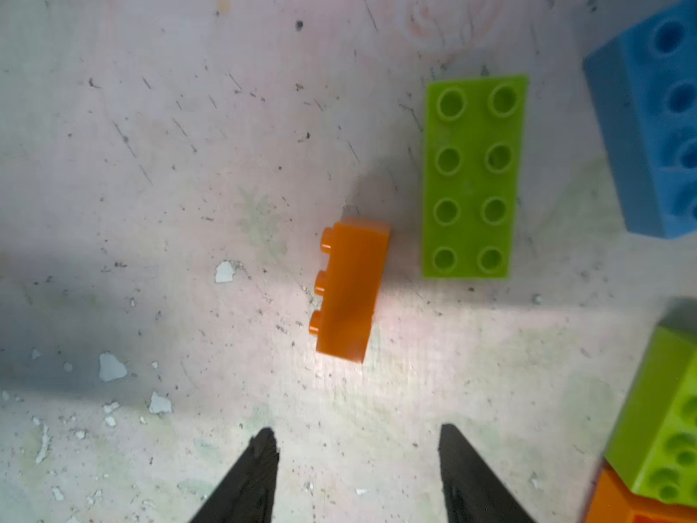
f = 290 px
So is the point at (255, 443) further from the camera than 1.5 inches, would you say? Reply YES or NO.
YES.
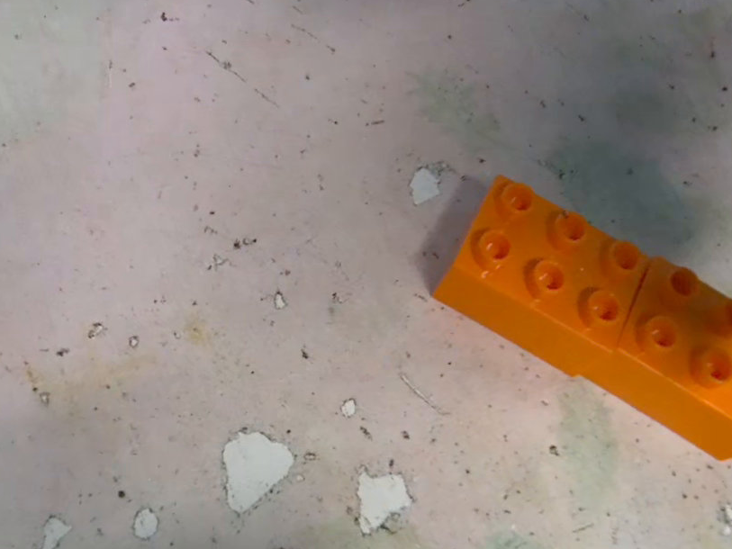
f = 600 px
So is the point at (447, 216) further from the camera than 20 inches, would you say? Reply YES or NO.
NO.
